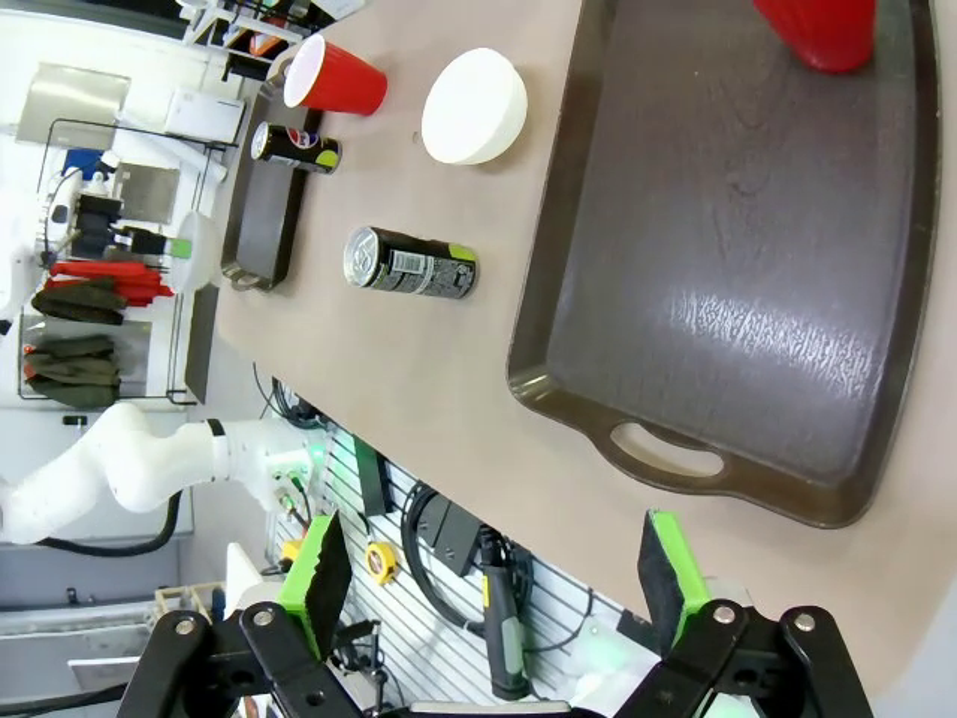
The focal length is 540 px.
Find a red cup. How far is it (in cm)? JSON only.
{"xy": [326, 78], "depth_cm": 56.0}
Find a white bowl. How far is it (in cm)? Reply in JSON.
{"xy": [476, 105], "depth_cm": 43.6}
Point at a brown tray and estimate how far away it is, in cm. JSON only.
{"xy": [728, 269], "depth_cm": 32.8}
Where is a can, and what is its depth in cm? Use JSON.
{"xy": [386, 261], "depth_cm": 42.5}
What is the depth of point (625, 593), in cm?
37.9
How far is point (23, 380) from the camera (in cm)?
322.5
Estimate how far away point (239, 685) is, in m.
0.092
